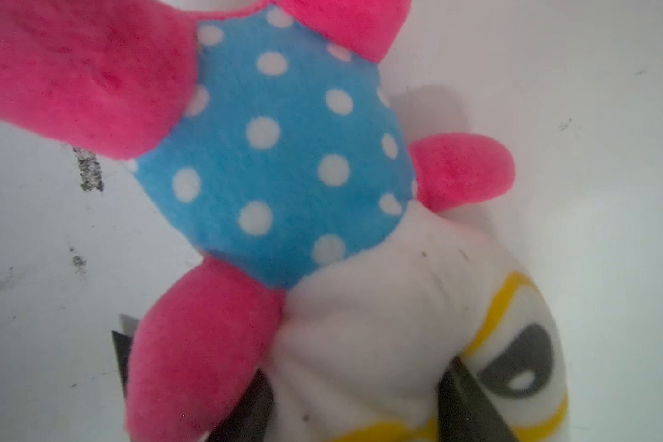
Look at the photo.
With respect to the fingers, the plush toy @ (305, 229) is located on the left.
